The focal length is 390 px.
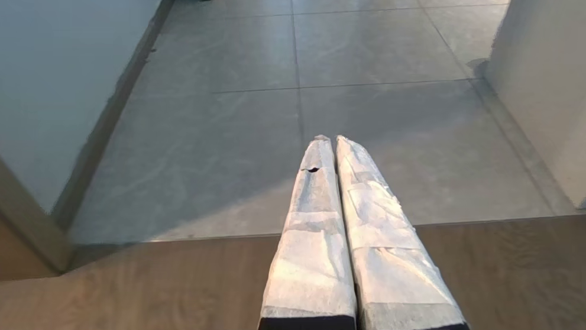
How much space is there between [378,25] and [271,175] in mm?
1002

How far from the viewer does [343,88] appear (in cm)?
136.9

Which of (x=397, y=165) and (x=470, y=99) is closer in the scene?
(x=397, y=165)

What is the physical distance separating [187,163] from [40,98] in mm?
390

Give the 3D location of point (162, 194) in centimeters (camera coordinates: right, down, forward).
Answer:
(-35.5, 7.9, 104.2)

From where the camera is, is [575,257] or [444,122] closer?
[575,257]

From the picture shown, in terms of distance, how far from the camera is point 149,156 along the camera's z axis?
1152mm

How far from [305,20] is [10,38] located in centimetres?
122.5

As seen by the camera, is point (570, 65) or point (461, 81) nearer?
point (570, 65)

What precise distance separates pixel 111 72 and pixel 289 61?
643 millimetres

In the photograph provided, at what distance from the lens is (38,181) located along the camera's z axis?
886 millimetres

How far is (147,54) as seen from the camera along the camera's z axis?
5.237 feet

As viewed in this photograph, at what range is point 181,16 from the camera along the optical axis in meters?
1.86

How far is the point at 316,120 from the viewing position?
1.24 meters

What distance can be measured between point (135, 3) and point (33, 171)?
3.037 ft

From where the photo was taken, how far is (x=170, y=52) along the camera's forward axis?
5.260 ft

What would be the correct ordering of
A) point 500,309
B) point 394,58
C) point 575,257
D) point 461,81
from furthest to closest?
1. point 394,58
2. point 461,81
3. point 575,257
4. point 500,309

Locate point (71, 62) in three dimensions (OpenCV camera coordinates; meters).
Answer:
(-0.601, -0.276, 1.043)

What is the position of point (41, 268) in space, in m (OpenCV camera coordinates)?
(-0.563, 0.231, 0.855)

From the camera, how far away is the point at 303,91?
4.488 ft

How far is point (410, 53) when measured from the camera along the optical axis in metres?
1.52

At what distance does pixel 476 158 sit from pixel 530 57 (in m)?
0.33

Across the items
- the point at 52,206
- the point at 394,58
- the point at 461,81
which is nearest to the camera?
the point at 52,206
